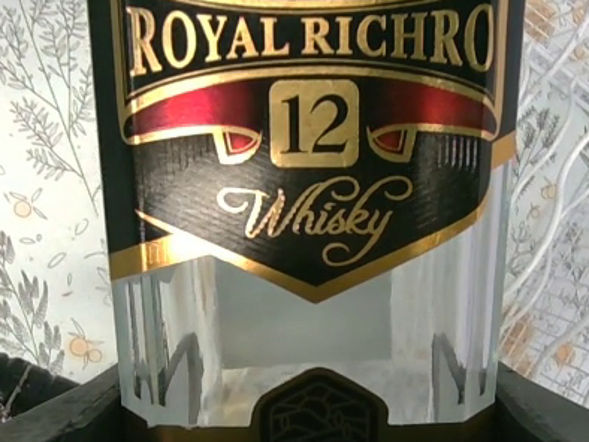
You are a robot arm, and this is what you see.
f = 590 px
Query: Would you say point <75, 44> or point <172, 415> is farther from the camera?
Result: point <75, 44>
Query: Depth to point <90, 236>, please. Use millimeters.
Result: 357 mm
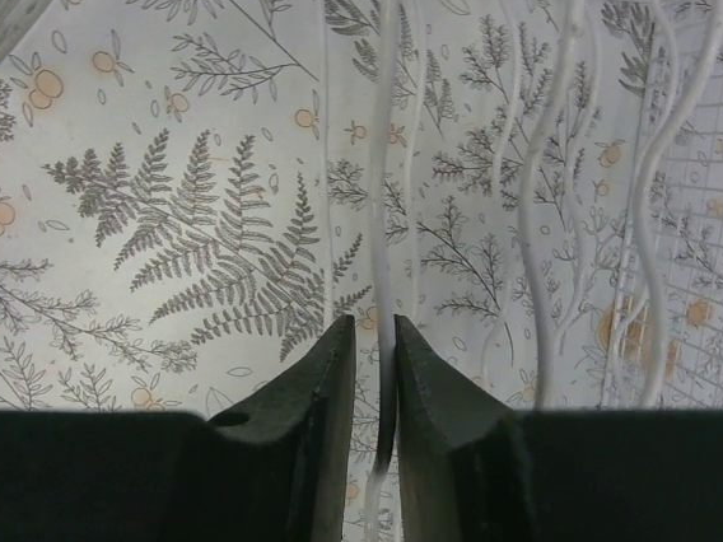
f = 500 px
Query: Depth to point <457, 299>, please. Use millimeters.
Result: 278 mm
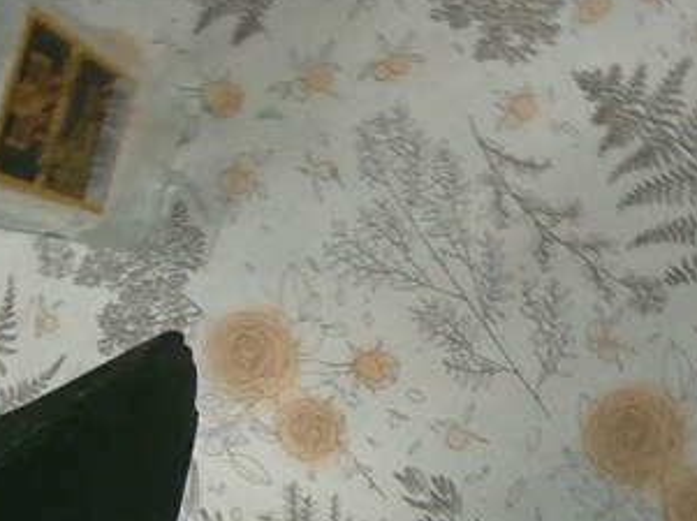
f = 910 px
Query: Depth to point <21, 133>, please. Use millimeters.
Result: 262 mm
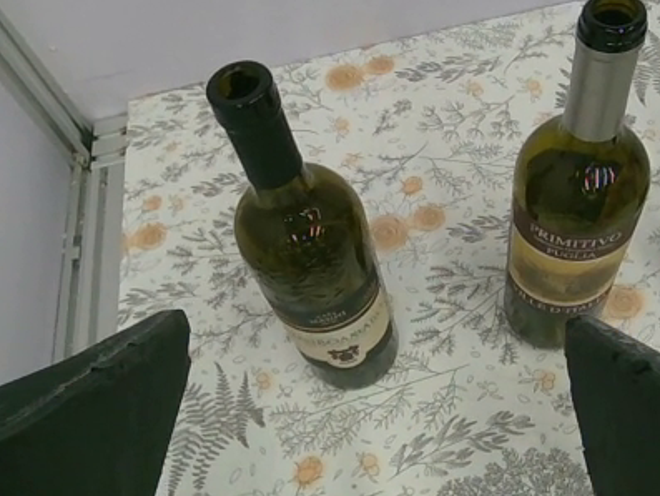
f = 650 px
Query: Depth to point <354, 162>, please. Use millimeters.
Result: 623 mm
